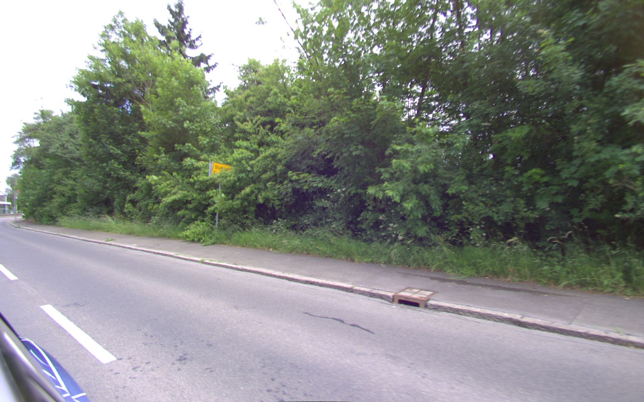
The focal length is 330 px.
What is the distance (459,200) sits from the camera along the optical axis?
7.52 meters

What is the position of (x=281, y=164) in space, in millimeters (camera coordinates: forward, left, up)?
(10833, 1145, 1098)

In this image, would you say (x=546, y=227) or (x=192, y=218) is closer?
(x=546, y=227)

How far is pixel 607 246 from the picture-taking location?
572 cm

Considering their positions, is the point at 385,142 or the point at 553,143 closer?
the point at 553,143

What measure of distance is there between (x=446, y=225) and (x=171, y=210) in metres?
12.6

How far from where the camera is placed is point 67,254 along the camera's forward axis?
11.0 metres

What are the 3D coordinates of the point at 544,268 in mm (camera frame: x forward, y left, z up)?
(5705, -3885, -1138)

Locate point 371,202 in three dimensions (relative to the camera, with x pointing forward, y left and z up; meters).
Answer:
(8.91, -1.45, -0.08)

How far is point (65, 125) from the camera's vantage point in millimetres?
28872

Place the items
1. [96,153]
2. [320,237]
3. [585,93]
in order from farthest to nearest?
1. [96,153]
2. [320,237]
3. [585,93]

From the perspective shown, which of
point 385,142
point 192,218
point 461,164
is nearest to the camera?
point 461,164

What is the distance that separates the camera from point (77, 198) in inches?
1042

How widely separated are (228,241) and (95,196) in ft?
60.1

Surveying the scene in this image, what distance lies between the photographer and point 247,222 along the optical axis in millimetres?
12478

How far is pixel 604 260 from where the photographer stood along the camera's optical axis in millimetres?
5319

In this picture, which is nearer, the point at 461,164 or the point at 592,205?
the point at 592,205

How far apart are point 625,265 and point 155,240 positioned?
14.6 metres

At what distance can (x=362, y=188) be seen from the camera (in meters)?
9.41

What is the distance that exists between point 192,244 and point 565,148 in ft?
37.3

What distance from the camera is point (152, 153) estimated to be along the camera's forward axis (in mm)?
16682

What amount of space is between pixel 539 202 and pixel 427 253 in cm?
228

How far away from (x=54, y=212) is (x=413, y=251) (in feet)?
104
